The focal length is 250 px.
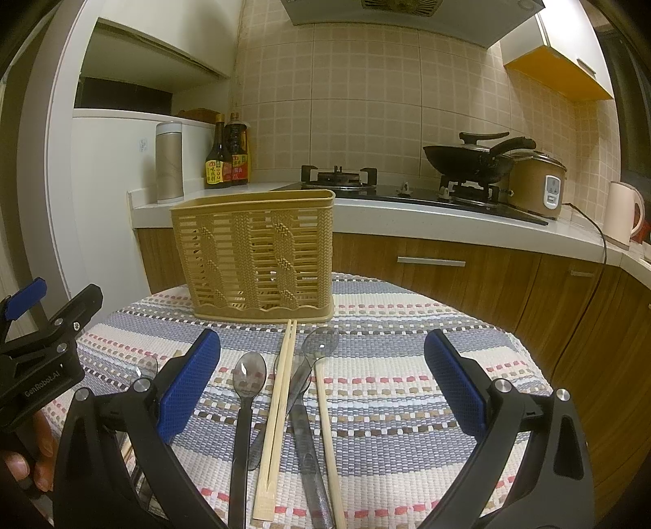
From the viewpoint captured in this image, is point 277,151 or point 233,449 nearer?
point 233,449

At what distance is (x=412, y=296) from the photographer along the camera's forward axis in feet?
1.11

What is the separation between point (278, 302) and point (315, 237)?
8.9 centimetres

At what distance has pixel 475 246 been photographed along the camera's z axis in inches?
17.09

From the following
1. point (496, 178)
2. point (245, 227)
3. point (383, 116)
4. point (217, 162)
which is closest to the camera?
point (245, 227)

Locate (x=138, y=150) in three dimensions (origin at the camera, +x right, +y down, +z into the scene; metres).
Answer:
(-0.481, -0.295, 0.465)

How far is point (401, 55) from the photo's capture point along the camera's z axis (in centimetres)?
73.3

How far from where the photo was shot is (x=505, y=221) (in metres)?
0.42

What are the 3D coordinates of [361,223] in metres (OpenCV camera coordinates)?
(0.065, -0.073, 0.436)

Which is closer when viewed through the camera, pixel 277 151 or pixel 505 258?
pixel 505 258

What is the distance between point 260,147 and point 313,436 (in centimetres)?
104.2

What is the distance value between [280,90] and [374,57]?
42.2 cm

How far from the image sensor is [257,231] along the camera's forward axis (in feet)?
0.81

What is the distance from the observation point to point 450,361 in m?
0.08

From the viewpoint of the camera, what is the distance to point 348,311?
12.39 inches

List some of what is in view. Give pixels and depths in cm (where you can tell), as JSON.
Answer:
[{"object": "clear spoon", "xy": [317, 354]}, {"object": "rice cooker", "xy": [537, 187]}, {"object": "wok", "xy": [468, 159], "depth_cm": 56.1}, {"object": "dark spoon", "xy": [246, 391], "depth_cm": 19.6}, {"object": "gas stove", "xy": [338, 179], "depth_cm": 67.6}, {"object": "kitchen counter", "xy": [427, 216], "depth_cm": 41.6}]

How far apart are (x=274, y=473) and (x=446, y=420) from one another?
14.1 centimetres

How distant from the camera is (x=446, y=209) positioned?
1.500ft
